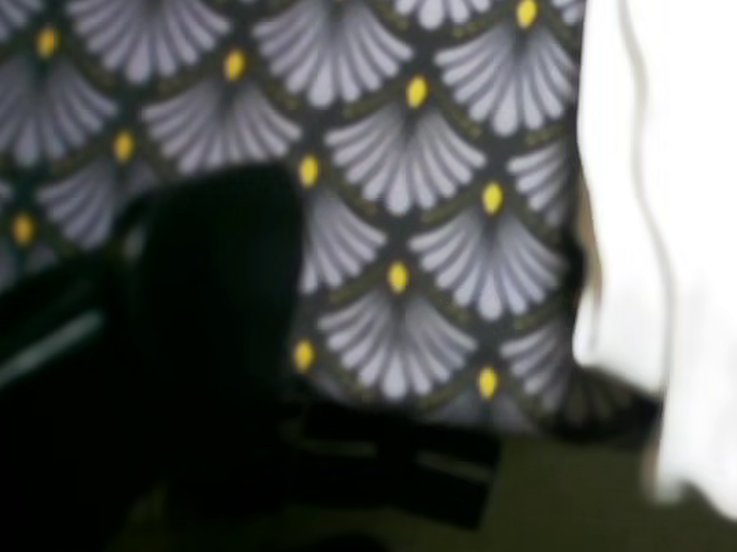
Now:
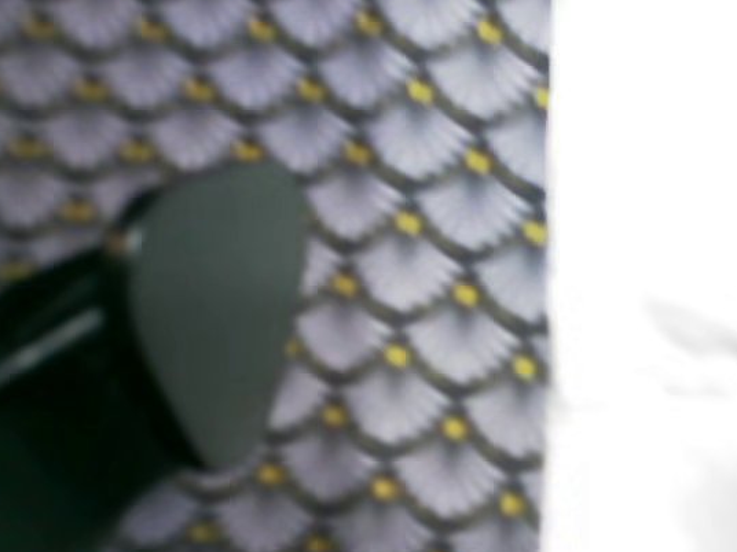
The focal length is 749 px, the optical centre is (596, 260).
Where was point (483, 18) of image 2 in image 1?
out of view
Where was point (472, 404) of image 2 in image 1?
out of view
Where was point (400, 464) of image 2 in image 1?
out of view
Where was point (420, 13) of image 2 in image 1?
out of view
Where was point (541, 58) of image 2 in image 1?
out of view
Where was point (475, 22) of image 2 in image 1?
out of view
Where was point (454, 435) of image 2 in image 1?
out of view
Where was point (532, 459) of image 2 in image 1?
out of view
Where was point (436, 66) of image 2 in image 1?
out of view
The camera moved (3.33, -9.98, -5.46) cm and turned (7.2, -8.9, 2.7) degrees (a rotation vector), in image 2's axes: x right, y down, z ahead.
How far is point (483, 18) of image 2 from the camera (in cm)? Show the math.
Match in image 1: out of view, so can't triangulate
Depth ≈ 22.4 cm
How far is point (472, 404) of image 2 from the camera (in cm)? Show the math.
Match in image 1: out of view, so can't triangulate
Depth ≈ 21.8 cm
